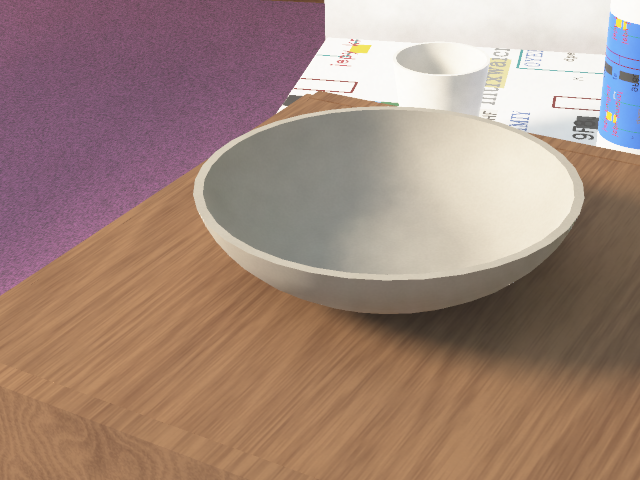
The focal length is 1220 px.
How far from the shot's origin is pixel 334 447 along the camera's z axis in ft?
1.028

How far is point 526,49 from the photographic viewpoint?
1.416 meters

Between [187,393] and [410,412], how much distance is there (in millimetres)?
61

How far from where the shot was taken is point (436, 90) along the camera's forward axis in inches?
42.01

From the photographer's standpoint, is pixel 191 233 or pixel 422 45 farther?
pixel 422 45

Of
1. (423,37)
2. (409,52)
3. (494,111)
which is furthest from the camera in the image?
(423,37)

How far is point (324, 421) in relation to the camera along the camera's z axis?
0.323 meters

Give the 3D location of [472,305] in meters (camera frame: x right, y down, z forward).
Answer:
(0.047, 0.020, 0.372)

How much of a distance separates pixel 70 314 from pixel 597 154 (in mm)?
211

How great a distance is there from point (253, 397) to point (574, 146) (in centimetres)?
19.7

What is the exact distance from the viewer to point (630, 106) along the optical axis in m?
1.031

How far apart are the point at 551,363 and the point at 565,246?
0.227ft

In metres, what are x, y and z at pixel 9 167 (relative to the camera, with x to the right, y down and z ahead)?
(-0.765, -0.179, 3.007)

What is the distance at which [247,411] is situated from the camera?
0.327 m

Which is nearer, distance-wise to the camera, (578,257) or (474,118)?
(578,257)

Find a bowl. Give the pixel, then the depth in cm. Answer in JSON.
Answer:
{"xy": [388, 206], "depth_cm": 42.2}

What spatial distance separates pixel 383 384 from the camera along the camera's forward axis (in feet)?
1.106

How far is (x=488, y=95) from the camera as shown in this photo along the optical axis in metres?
1.262
